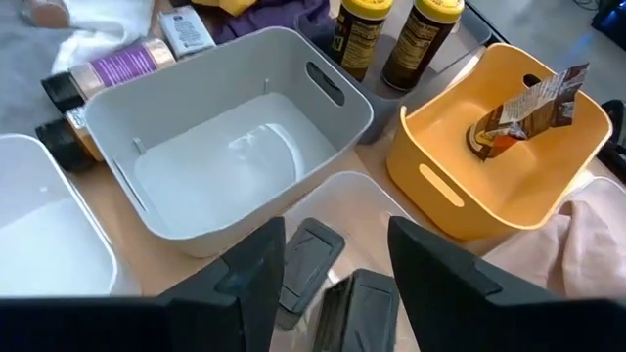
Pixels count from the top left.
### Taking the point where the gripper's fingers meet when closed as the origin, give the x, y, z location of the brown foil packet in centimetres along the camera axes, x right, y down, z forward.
(20.4, -7.8, 18.2)

